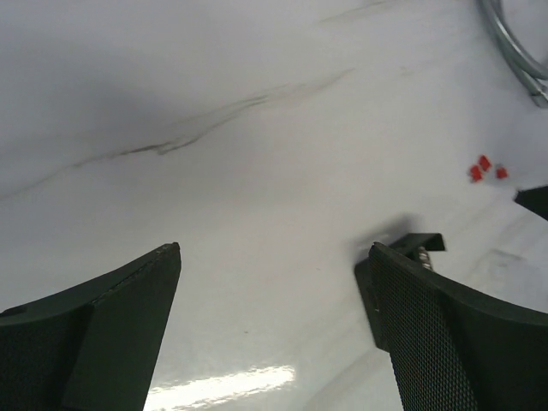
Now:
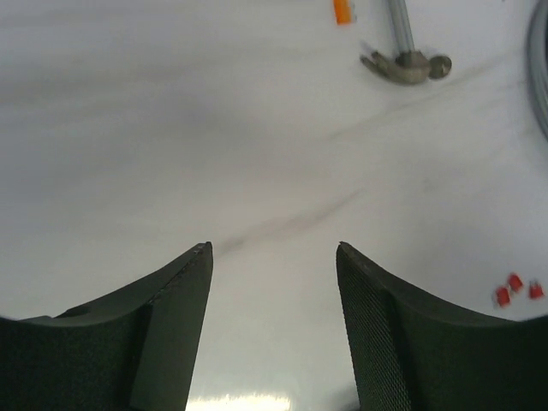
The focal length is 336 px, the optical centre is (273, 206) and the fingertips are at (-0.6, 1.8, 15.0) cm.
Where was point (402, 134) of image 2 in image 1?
[379, 27]
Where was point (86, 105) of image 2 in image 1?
out of view
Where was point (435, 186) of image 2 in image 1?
[411, 72]
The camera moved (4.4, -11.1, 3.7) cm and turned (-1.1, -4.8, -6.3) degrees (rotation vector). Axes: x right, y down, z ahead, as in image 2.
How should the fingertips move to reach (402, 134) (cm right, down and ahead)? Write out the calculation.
Match in image 1: (379, 27)
Lens distortion: small
Without the rotation = (379, 27) rotated by (1.1, 4.8, 6.3) degrees = (433, 27)
Disparity in y = 27 - 134 = -107 px
Pixels from centre = 27 - 206 = -179 px
Depth = (focal length · move down - pixels from centre · move ahead) / disparity = (336 · (-11.1) - (-179) · 3.7) / (-107) = (-3729.6 - (-662.3)) / (-107) = -3067.3 / (-107) = 28.7 cm
Right of the camera = (x - centre x) · depth / focal length = (402 - 273) · 28.7 / 336 = 11.0 cm
Down from the camera = (y - centre y) · depth / focal length = (134 - 206) · 28.7 / 336 = -6.2 cm
From the fingertips = (right, down, depth) - fingertips = (11.0, -6.2, 28.7) - (-0.6, 1.8, 15.0) = (11.6, -8.0, 13.7) cm
Would closing now pinch that exact spot? no
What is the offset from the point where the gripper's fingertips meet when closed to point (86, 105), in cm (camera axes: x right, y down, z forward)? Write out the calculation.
Match in image 1: out of view, so can't triangulate
Depth ≈ 18.3 cm
Right of the camera ≈ -10.3 cm
Down from the camera ≈ -5.6 cm
From the fingertips = (right, down, depth) - fingertips = (-10.3, -5.6, 18.3) - (-0.6, 1.8, 15.0) = (-9.7, -7.4, 3.3) cm
Would closing now pinch that exact spot? no
